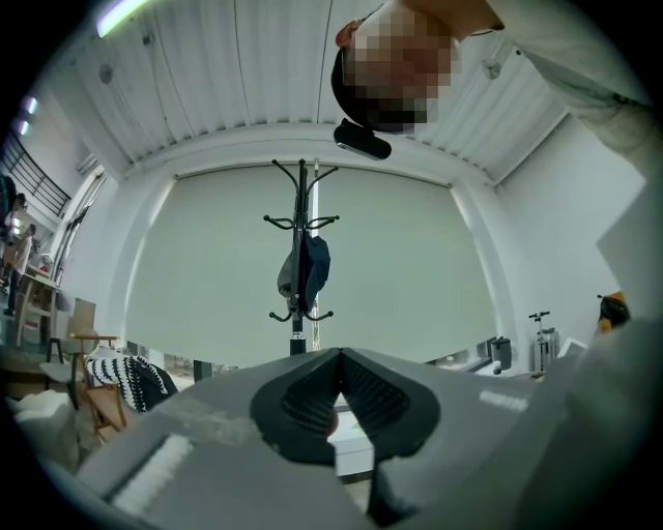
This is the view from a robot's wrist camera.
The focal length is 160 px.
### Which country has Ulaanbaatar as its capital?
Mongolia

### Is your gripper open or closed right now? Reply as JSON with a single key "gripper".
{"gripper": "open"}

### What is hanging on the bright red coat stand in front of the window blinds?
The coat stand is black, not red; dark hats or cloth items hang on it.

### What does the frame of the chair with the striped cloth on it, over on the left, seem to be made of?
Wood

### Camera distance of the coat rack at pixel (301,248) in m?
0.522

